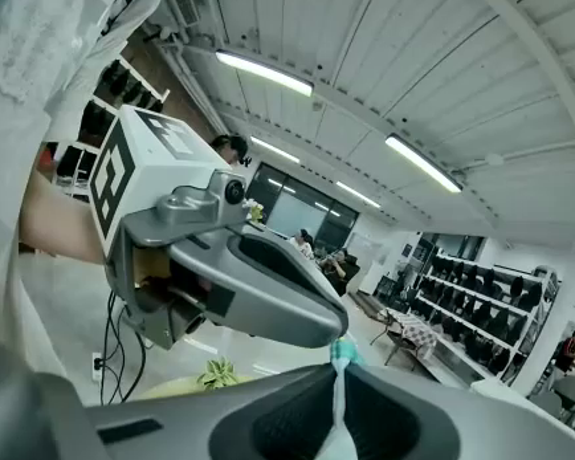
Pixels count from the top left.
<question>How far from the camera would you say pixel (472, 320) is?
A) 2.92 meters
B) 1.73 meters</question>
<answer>B)</answer>
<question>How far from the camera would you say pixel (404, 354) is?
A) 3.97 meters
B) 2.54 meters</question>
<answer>B)</answer>
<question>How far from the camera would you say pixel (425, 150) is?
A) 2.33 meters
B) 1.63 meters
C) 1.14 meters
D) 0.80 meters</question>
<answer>A)</answer>
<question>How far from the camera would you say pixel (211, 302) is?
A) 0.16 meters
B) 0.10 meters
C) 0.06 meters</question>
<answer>B)</answer>
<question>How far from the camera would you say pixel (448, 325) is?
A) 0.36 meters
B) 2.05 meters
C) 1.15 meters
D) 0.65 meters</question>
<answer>B)</answer>
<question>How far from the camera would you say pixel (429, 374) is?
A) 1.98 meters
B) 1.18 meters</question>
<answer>A)</answer>
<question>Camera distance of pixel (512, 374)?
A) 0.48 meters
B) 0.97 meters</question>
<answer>B)</answer>
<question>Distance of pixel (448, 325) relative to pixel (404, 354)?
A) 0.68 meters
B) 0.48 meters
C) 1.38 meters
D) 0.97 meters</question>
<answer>D)</answer>
